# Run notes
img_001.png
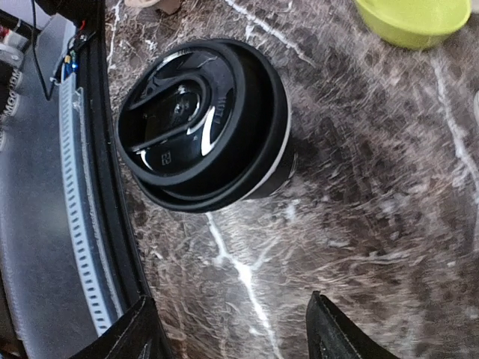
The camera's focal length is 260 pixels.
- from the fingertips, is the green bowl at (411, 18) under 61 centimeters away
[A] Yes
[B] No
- A
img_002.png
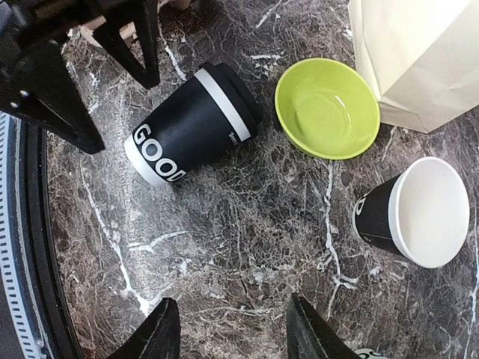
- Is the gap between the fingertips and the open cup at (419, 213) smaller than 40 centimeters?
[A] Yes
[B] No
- A
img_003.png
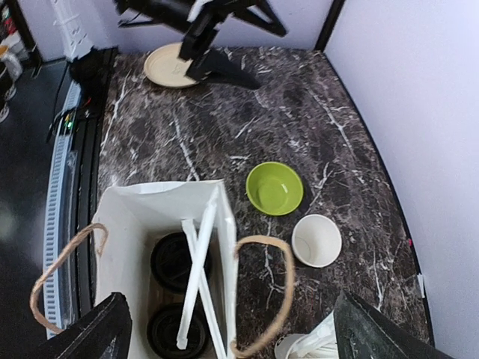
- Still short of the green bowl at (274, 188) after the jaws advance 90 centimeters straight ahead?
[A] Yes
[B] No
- B
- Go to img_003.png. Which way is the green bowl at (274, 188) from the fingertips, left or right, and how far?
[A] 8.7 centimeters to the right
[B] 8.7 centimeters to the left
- A
